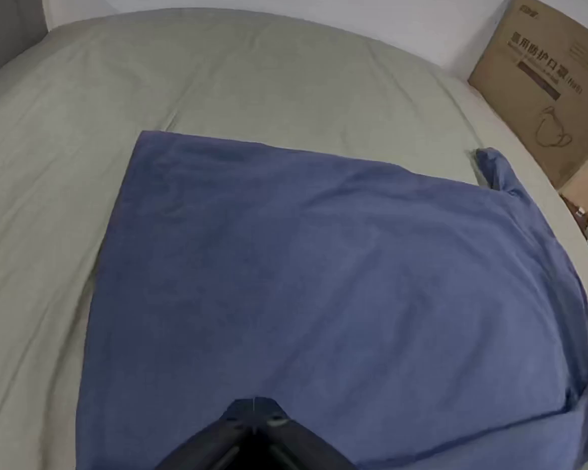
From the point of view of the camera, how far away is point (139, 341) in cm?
14.4

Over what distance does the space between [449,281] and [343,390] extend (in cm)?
15.0

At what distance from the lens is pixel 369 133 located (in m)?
0.351

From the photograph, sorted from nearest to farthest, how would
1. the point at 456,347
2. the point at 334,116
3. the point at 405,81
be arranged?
the point at 456,347, the point at 334,116, the point at 405,81

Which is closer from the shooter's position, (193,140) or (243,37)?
(193,140)

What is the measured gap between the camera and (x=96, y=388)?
0.392ft

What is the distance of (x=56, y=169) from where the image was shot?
206 millimetres

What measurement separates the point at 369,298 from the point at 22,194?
31.5cm

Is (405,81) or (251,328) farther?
(405,81)

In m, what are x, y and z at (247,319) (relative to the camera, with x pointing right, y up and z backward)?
(-0.028, -0.053, -0.172)

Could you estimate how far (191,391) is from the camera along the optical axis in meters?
0.136

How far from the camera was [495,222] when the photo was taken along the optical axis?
0.330 metres

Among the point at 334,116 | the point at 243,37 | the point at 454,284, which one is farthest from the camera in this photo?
the point at 243,37

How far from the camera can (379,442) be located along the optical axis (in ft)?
0.474

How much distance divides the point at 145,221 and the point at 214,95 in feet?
0.692

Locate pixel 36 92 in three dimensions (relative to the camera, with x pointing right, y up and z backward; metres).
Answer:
(-0.376, 0.247, -0.287)

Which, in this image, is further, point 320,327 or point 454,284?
point 454,284

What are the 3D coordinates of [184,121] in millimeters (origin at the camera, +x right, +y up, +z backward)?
(-112, 126, -280)

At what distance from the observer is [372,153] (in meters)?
0.323

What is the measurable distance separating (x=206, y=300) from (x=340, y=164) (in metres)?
0.195

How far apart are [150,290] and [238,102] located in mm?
255

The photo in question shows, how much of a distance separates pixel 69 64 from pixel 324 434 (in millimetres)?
640

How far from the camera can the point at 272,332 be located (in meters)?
0.171
